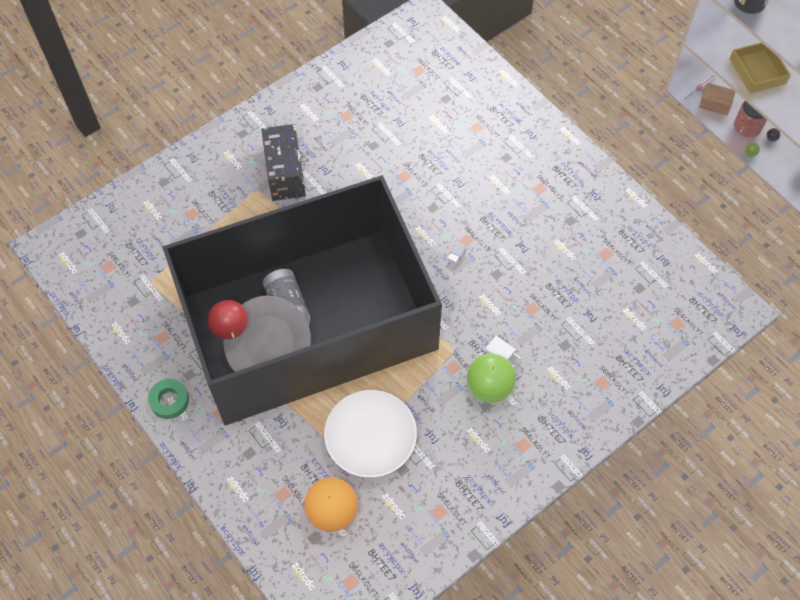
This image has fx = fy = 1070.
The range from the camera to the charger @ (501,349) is 1.80 meters.
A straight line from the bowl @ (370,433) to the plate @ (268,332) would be 0.24 meters long.
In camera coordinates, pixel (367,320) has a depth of 1.84 meters.
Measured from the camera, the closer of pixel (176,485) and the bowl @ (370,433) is the bowl @ (370,433).
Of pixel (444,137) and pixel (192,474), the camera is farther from pixel (444,137).
